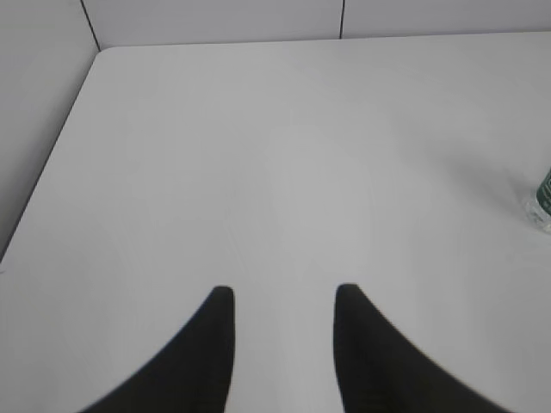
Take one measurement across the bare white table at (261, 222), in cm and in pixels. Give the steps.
True size ≈ 53.6 cm
Edge pixels: (21, 222), (530, 222)
Size in the image = 530 − 21 = 509 px
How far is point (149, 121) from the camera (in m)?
0.578
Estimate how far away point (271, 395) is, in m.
0.333
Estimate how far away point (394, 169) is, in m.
0.492
